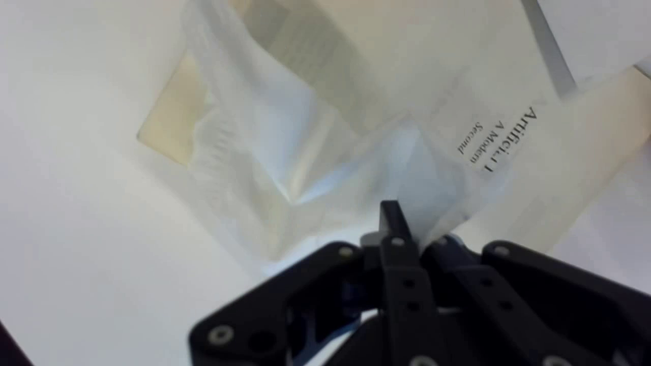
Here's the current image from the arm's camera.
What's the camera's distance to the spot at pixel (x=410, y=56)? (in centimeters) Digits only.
20.2

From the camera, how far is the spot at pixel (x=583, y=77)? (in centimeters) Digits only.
20.6

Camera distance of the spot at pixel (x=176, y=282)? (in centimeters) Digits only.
23.8

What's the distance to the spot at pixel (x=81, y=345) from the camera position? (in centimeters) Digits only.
24.8

